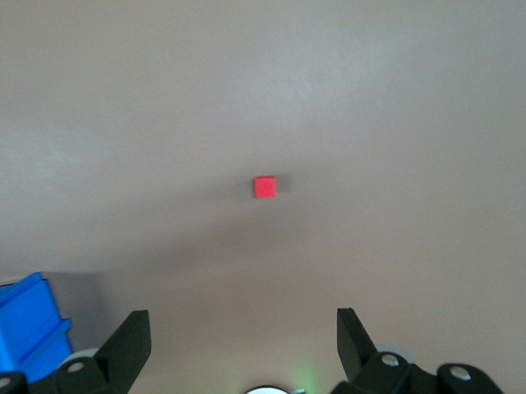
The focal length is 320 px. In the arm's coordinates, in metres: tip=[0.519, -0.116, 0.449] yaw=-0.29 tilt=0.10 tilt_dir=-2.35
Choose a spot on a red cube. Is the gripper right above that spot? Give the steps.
Red cube: at (264, 184)
Where the gripper would land: (268, 182)
Error right in the picture ≈ -0.007 m
Error up in the picture ≈ -0.003 m
Picture right, in the arm's axes = (cos(yaw), sin(yaw)) = (cos(-0.29), sin(-0.29)) = (0.958, -0.286)
Picture up, in the arm's axes = (-sin(yaw), cos(yaw)) = (0.286, 0.958)
Move = error right · picture right + error up · picture up = -0.007 · (0.958, -0.286) + (-0.003) · (0.286, 0.958) = (-0.008, -0.001) m
Goal = tip + move = (0.519, -0.116) + (-0.008, -0.001) = (0.511, -0.117) m
Length of the move = √((-0.008)² + (-0.001)²) = 0.008 m
Lined up (within 0.02 m)? 0.008 < 0.02, so yes
